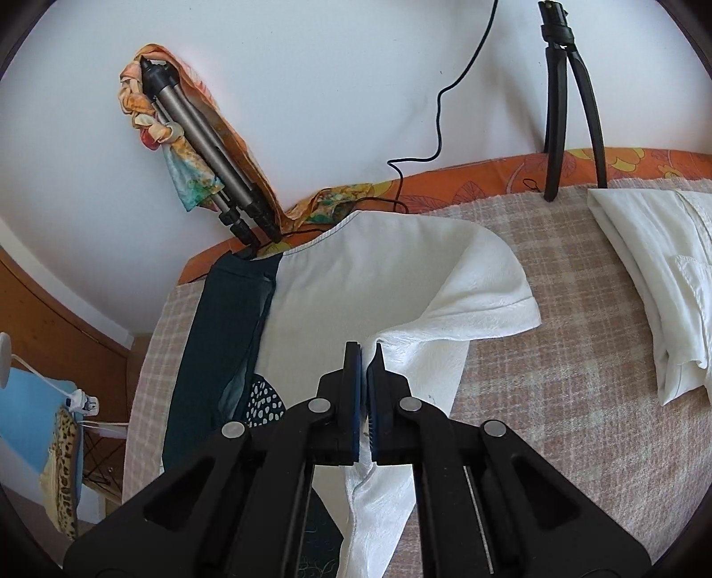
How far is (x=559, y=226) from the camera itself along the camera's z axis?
0.200 m

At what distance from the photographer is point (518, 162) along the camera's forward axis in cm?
27.5

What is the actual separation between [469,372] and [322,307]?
0.148 meters

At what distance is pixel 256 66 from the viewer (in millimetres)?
221

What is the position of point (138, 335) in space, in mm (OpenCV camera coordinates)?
(-1251, 312, 1189)

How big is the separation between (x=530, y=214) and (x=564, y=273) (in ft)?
0.242

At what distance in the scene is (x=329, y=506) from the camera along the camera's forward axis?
0.493 ft

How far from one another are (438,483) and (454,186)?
0.308 meters

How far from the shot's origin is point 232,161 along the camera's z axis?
0.942ft

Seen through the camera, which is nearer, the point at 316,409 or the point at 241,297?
the point at 316,409

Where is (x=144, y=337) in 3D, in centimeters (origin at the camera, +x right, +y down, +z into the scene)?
(-117.4, 31.3, 116.4)

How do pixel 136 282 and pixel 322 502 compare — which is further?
pixel 136 282

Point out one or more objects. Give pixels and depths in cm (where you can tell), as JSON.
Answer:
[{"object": "scarf", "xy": [191, 172], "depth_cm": 27.0}, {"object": "sleeve", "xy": [503, 294]}, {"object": "folded white garment", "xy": [659, 276]}]

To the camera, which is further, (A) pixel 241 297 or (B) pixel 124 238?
(B) pixel 124 238

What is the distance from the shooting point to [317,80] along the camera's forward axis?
0.783 ft

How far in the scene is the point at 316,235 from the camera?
339 millimetres

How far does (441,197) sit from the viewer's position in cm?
29.1

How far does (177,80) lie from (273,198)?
20.6 centimetres
